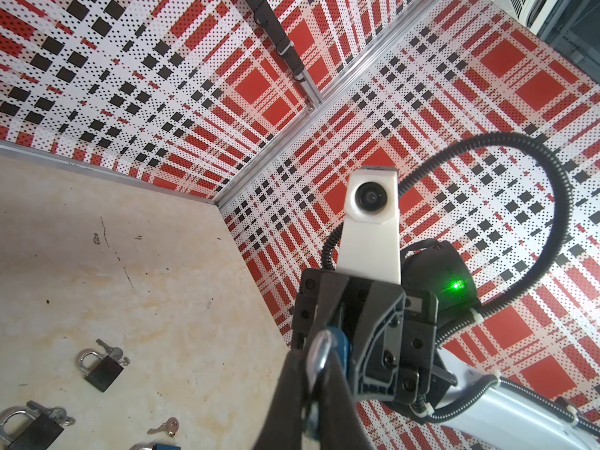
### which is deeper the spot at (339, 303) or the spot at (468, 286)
Looks like the spot at (468, 286).

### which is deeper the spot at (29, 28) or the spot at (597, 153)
Looks like the spot at (597, 153).

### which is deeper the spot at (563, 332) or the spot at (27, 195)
Looks like the spot at (563, 332).

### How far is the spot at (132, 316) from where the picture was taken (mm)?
About 423 mm from the camera.

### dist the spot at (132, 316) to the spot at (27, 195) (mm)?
I'd say 235 mm.

